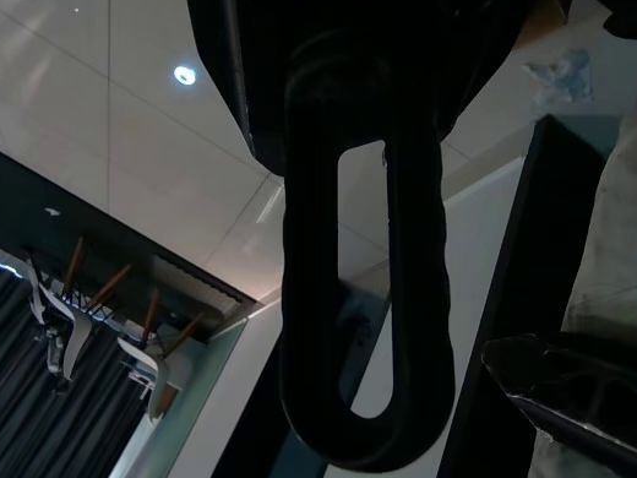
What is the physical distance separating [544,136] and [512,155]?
81 millimetres

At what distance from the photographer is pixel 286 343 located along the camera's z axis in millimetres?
64

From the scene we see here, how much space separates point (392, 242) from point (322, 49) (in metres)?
0.026

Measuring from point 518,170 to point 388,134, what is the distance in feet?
3.112

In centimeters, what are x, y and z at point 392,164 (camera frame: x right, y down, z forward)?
(0.9, -0.9, 6.1)

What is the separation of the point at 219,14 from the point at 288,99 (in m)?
0.014

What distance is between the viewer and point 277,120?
7.0 cm

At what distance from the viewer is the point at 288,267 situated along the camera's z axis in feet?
0.209

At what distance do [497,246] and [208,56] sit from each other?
0.852m

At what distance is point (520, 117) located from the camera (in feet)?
3.080

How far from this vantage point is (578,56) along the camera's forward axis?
818mm

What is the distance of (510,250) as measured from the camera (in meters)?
0.814

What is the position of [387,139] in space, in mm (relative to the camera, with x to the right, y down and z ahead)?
(9, -13, 62)

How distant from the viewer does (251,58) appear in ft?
0.206

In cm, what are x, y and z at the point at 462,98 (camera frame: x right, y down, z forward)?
(2.0, -2.0, 6.9)

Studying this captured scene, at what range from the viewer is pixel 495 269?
0.820 meters

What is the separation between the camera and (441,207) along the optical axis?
62mm
